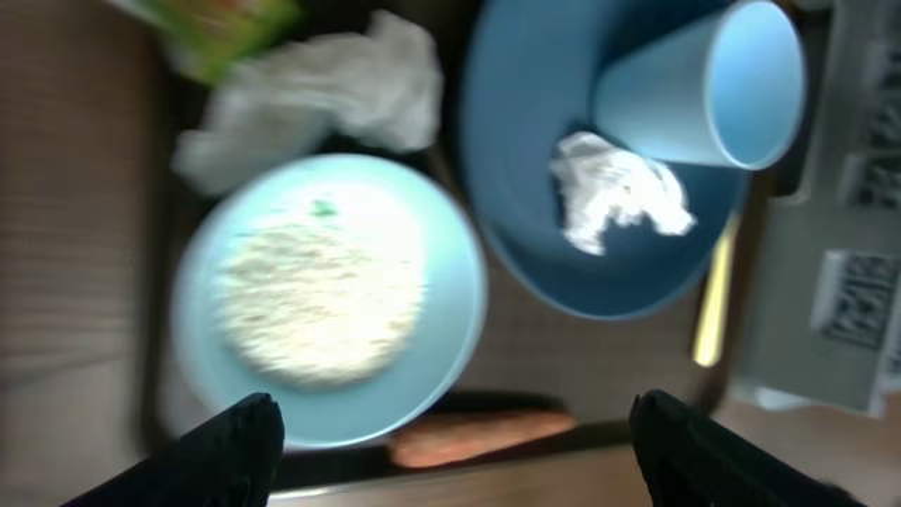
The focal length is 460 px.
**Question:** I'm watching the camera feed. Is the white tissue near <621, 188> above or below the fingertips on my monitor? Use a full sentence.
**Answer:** In the picture, the white tissue near <621, 188> is above the fingertips.

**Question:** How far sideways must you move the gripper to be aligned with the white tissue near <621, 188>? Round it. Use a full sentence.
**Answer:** To line the gripper up with the white tissue near <621, 188>, it needs to move 9 cm to the right.

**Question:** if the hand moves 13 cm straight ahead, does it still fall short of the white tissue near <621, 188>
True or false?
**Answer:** true

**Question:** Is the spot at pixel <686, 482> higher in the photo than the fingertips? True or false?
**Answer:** False.

